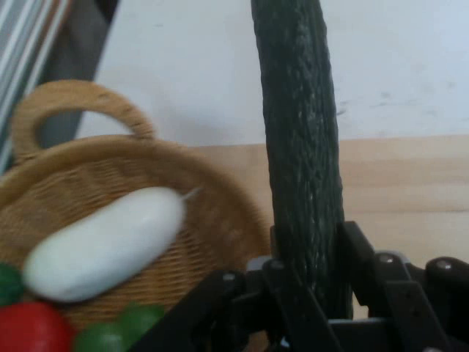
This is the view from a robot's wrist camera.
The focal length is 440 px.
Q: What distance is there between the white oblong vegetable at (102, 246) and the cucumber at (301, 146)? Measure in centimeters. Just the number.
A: 20.6
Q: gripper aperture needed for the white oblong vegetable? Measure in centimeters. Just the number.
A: 5.6
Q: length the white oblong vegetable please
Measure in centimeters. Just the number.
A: 12.7
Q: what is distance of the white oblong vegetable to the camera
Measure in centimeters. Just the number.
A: 31.8
